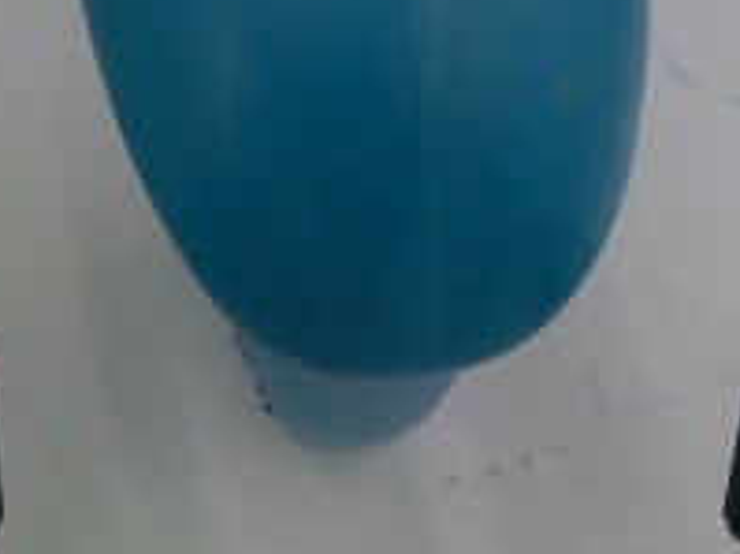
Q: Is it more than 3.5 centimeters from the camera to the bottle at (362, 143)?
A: yes
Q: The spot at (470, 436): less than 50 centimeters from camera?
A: yes
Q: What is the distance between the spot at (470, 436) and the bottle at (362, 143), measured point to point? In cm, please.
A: 16.5
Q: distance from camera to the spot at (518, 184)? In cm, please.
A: 7.0
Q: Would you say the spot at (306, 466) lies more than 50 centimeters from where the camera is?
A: no
